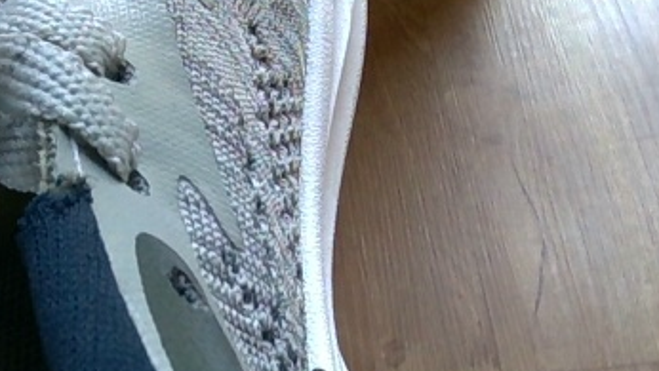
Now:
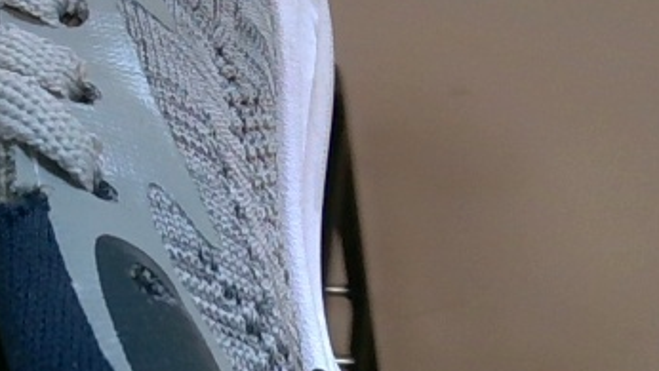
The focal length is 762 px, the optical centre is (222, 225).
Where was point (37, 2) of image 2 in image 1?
moved
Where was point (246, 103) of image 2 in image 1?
moved
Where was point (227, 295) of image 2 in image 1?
moved
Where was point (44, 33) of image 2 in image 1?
moved
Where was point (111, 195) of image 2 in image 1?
moved
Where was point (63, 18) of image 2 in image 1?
moved
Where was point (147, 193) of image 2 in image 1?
moved
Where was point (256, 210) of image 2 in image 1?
moved
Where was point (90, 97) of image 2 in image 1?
moved
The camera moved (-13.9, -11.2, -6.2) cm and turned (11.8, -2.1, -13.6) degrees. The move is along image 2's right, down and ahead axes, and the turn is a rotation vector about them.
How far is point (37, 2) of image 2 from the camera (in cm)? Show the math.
Match in image 1: it moved, so can't triangulate
Estimated depth ≈ 8.8 cm
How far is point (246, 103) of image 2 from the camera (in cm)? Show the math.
Match in image 1: it moved, so can't triangulate
Estimated depth ≈ 10.9 cm
